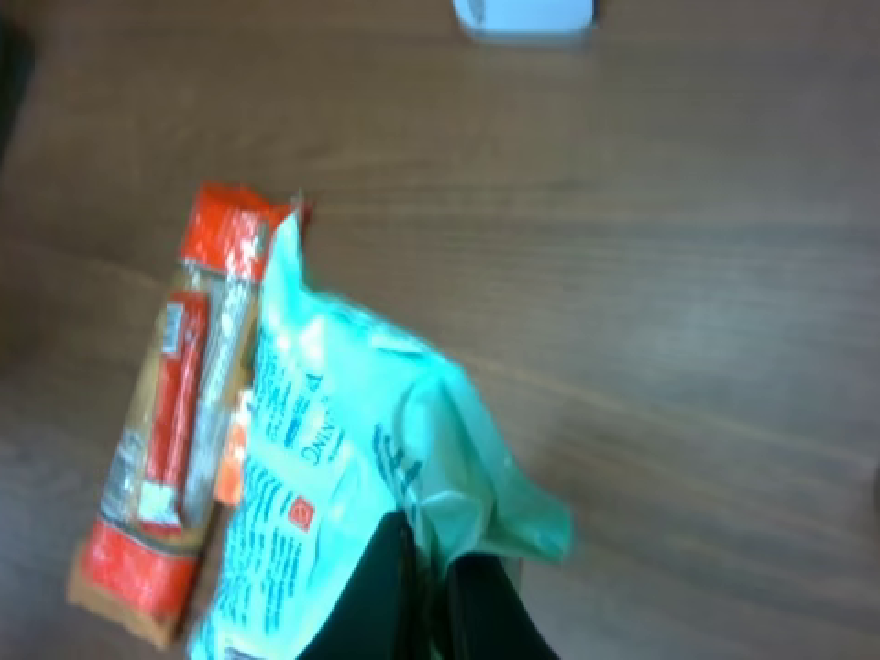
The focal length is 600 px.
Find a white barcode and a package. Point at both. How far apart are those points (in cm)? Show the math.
White barcode: pixel (175, 314), depth ≈ 39.1 cm
Package: pixel (134, 569), depth ≈ 38.1 cm
Offset in the image plane ≈ 16.6 cm
Depth offset = 39.1 - 38.1 = 1.0 cm
Straight-line distance = sqrt(offset in the image plane^2 + depth offset^2) = sqrt(16.6^2 + 1.0^2) = 16.6 cm
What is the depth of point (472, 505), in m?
0.089
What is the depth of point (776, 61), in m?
0.338
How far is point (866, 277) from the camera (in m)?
0.307
